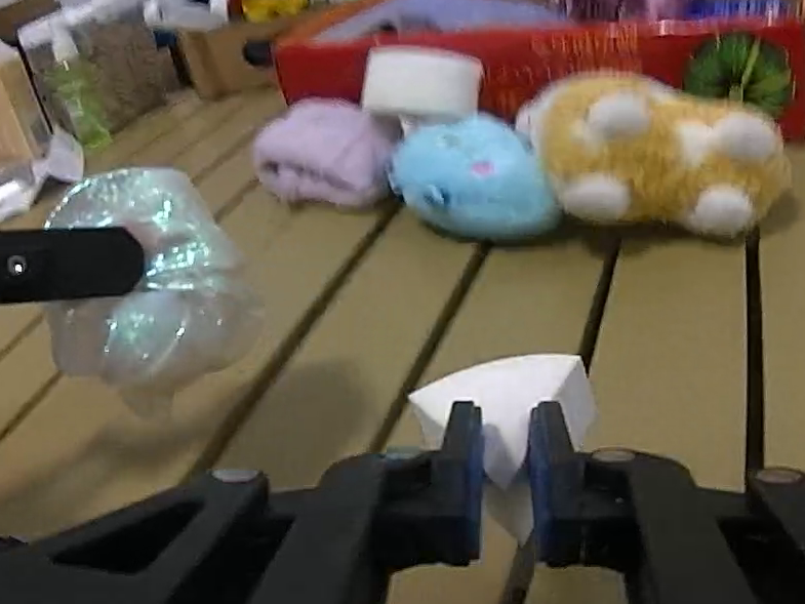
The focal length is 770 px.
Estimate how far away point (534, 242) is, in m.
0.34
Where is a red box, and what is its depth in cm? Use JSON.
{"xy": [521, 57], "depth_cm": 40.3}
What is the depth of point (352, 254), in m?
0.35
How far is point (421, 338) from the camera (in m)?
0.28
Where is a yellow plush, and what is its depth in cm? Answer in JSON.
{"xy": [624, 146], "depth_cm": 29.2}
